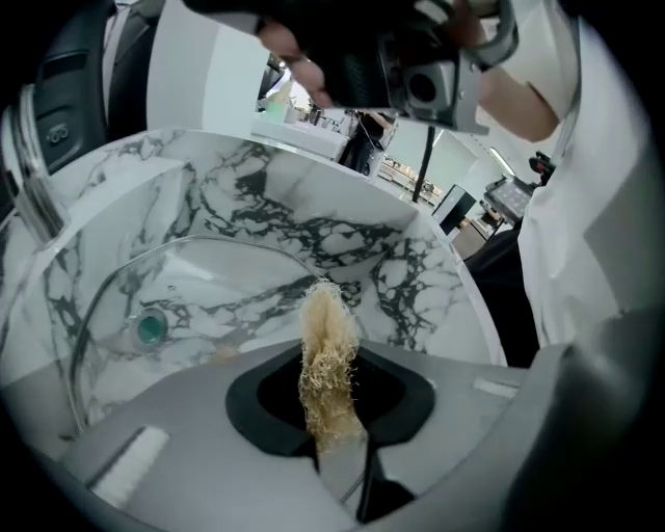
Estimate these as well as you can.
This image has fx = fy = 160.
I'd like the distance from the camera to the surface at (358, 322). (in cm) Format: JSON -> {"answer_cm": 22.4}
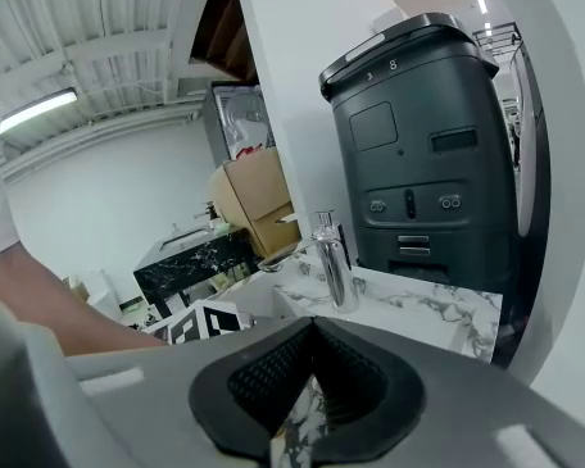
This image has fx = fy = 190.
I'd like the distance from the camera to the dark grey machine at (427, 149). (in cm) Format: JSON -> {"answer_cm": 40.1}
